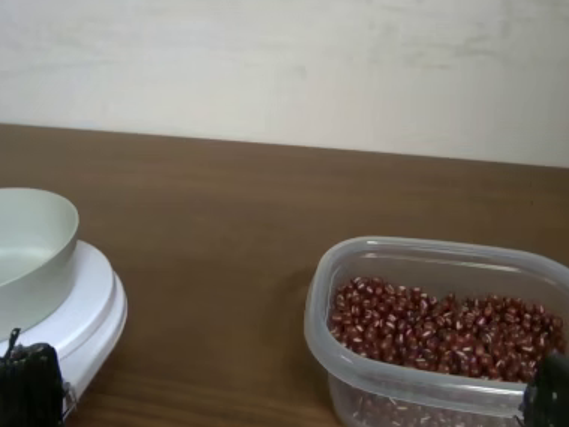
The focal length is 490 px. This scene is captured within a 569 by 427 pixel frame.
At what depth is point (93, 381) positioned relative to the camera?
0.31 m

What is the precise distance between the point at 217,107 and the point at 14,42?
27.7 centimetres

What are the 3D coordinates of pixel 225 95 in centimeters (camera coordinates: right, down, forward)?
(-7.4, -15.0, 61.5)

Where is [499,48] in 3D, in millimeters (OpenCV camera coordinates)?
(243, -186, 532)

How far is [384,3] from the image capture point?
531 millimetres

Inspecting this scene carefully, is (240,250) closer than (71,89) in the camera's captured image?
Yes

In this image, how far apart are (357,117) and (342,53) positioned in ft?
0.27

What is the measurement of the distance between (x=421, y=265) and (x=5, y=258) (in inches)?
11.22

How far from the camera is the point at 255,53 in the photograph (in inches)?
22.93

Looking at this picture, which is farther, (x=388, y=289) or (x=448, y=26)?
(x=448, y=26)

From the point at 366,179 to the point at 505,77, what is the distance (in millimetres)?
200

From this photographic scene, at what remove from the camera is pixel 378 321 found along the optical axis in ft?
0.90

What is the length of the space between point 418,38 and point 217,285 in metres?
0.36

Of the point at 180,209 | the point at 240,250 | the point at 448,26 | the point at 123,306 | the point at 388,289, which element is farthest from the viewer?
the point at 448,26

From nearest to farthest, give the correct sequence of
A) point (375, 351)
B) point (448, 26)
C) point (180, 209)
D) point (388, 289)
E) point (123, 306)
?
point (375, 351)
point (388, 289)
point (123, 306)
point (180, 209)
point (448, 26)

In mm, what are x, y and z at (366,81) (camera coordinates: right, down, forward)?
(98, -158, 576)

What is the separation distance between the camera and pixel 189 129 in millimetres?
647

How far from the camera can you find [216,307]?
36.9 cm

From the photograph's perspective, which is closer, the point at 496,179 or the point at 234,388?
the point at 234,388

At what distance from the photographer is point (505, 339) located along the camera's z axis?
10.78 inches

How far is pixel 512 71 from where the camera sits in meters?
0.54

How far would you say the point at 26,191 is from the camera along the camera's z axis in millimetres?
340

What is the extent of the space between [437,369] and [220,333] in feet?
0.51
